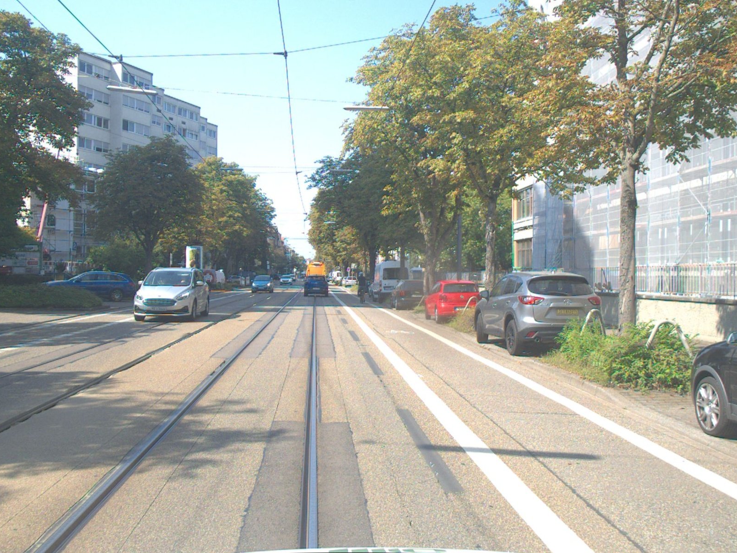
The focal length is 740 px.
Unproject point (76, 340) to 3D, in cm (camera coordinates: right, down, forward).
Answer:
(-646, 134, 1630)

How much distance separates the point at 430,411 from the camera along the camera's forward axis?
8433mm

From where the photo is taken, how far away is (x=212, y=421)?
7.56m

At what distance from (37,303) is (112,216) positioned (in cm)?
2515

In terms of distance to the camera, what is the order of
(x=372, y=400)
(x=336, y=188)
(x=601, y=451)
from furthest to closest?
(x=336, y=188) → (x=372, y=400) → (x=601, y=451)

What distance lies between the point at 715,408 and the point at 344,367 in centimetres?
583

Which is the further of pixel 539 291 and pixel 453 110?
pixel 453 110

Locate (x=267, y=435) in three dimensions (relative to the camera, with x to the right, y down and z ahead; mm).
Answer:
(-952, 1421, 6971)

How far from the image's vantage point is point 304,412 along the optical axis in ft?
26.4

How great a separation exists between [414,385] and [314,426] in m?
2.93

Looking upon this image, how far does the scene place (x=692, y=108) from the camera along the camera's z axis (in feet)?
40.6

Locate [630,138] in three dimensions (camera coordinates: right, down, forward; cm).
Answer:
(423, -212, 1213)

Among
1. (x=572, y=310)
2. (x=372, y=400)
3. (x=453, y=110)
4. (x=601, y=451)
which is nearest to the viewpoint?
(x=601, y=451)

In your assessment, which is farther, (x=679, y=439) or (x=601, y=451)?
(x=679, y=439)

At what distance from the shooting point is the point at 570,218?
155ft

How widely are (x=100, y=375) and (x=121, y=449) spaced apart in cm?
481

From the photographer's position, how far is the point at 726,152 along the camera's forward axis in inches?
1189

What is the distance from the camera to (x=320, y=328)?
20.5 m

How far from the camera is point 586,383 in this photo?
11.1 meters

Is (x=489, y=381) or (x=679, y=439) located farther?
(x=489, y=381)

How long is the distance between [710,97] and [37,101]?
22.5 m

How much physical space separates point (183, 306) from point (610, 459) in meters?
18.5

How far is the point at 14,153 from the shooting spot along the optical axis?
1125 inches
